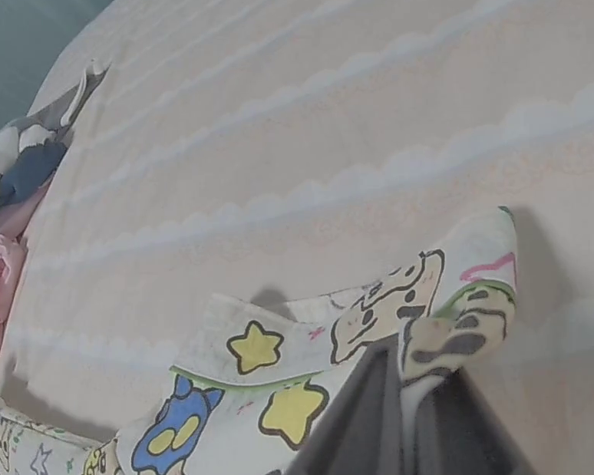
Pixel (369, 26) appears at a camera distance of 21.5 cm.
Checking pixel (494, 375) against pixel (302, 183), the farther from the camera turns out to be pixel (302, 183).
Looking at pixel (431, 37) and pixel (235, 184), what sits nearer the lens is pixel (431, 37).
